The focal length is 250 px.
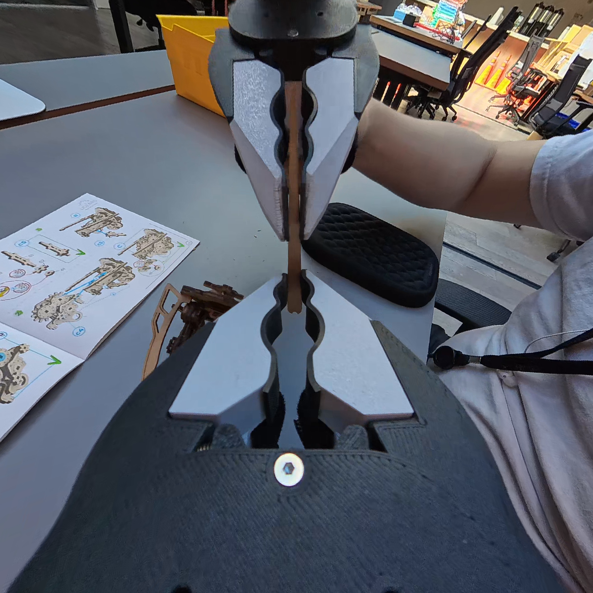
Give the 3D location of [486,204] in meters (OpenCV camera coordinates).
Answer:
(0.246, -0.119, 0.321)

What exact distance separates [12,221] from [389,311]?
15.53 inches

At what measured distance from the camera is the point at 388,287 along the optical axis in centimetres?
28.7

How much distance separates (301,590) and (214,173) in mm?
411

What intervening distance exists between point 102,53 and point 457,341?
3817mm

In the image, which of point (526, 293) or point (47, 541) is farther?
point (526, 293)

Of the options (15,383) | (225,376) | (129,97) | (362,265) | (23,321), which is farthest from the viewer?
(129,97)

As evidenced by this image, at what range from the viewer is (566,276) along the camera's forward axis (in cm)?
26.6

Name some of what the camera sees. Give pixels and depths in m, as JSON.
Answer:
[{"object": "thin flat wooden strip", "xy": [293, 256], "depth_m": 0.133}, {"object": "partly built wooden model", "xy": [192, 311], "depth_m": 0.174}, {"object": "grey table", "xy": [144, 166], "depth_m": 0.334}, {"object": "open instruction booklet", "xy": [80, 272], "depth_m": 0.225}]

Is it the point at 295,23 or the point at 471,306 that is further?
the point at 471,306

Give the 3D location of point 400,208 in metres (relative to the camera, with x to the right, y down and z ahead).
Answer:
(0.178, -0.151, 0.427)

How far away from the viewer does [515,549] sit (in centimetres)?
4.3

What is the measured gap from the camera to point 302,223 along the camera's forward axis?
0.111m

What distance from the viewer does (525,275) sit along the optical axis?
174.9 cm

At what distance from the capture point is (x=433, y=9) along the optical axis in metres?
3.870

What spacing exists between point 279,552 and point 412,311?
0.953 feet

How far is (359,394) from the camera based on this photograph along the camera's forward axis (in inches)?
2.71

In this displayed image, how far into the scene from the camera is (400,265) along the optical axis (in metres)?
0.308
